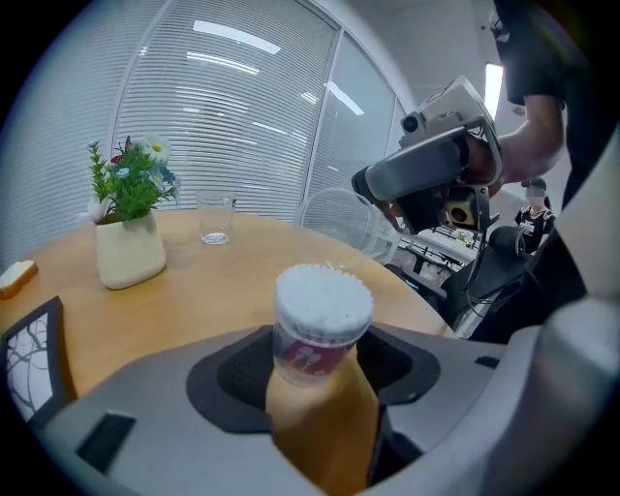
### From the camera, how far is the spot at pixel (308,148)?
around 84.5 cm

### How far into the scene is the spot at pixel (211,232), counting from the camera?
around 24.9 cm

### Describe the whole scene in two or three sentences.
A gripper holds a clear container with a white, bumpy top above a light wooden table. On the table are a pale pot of flowers, a clear glass, a piece of bread and a dark-framed picture, with window blinds behind. On the right, a person's arm is next to a second gripper device, and another person is visible in the background.

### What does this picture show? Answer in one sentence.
It shows a wide-angle view of a gripper holding a small container over a wooden table, with potted flowers, a drinking glass and another gripper device nearby.

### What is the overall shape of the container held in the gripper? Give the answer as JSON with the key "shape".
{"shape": "cylindrical"}

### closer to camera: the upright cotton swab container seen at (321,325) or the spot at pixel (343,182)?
the upright cotton swab container seen at (321,325)

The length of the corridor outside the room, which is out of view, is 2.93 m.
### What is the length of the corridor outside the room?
The corridor outside the room is 2.93 m long.

